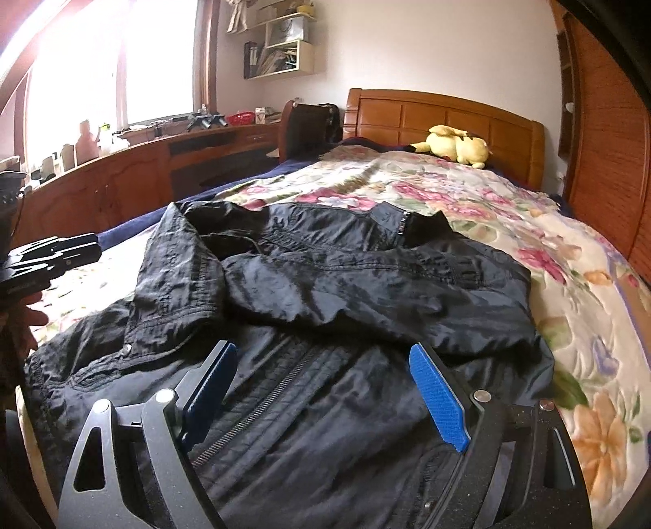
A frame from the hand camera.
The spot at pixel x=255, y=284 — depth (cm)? 27.9 cm
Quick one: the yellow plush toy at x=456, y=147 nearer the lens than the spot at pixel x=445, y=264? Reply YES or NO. NO
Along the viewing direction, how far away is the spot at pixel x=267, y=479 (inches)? 4.7 in
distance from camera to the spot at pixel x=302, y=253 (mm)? 348 mm
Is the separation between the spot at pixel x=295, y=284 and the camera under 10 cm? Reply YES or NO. NO
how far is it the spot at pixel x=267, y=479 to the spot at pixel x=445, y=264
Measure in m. 0.335 m
